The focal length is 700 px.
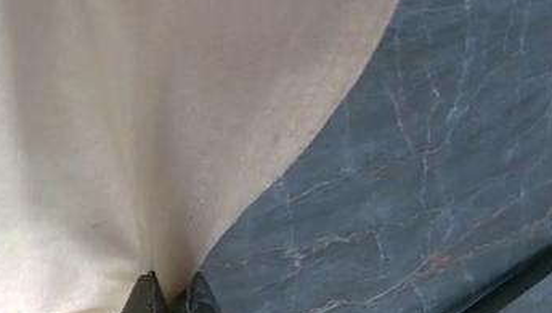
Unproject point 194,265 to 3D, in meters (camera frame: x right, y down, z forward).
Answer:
(-0.018, 0.024, 0.149)

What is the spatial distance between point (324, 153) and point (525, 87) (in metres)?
0.07

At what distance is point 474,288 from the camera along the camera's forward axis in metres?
0.25

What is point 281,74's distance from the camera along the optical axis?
0.16 meters

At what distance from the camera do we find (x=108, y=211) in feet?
0.51

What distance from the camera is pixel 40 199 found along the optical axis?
0.478 ft

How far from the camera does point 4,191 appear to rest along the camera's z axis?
140mm

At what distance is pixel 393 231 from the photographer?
0.700ft

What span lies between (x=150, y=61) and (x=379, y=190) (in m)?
0.08

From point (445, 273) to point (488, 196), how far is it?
0.099 feet

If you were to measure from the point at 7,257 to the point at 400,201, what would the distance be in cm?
11.3

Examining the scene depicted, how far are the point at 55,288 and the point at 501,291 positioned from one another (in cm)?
16.8

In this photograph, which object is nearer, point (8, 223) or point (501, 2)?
point (8, 223)

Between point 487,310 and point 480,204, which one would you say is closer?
point 480,204

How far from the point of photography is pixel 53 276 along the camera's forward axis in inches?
6.15

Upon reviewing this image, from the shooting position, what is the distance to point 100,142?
0.481 ft

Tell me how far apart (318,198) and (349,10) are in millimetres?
51

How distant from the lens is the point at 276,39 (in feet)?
0.52

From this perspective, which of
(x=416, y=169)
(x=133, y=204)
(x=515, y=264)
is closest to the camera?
(x=133, y=204)

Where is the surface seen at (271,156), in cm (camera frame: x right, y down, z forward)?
(-0.1, 0.0, 17.3)

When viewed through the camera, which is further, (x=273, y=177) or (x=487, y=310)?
(x=487, y=310)

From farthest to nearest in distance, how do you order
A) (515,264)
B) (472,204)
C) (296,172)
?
(515,264) > (472,204) > (296,172)

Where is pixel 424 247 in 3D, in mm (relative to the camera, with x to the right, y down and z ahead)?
(46, 29, 226)
